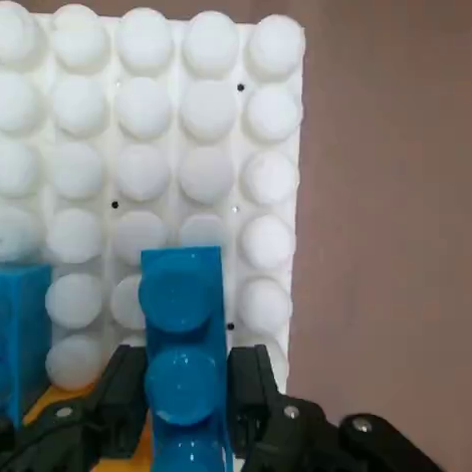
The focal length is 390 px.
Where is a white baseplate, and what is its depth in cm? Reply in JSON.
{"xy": [38, 123], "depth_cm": 19.0}
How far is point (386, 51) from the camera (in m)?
0.221
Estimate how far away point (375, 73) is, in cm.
22.2
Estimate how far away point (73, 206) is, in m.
0.194
